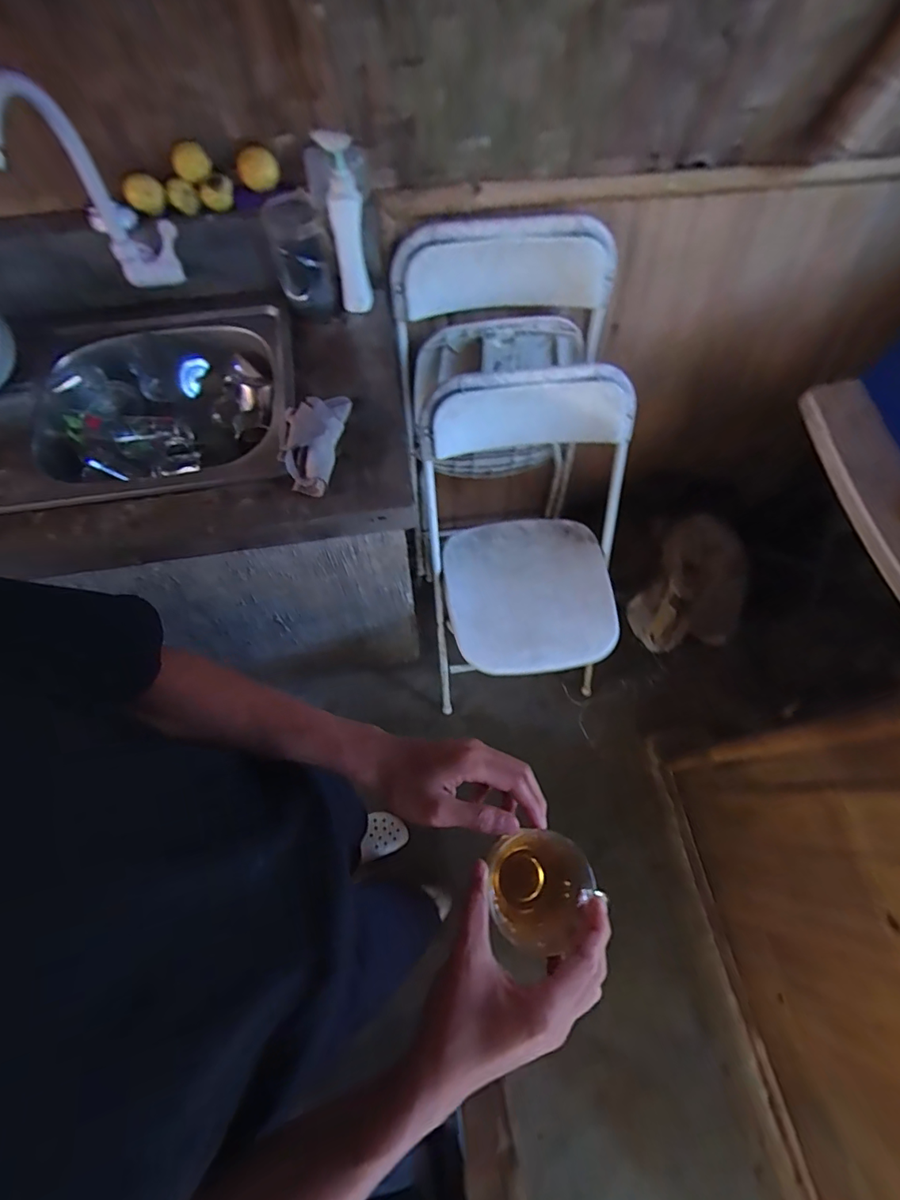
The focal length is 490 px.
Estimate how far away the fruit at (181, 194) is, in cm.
80.2
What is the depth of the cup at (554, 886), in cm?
39.4
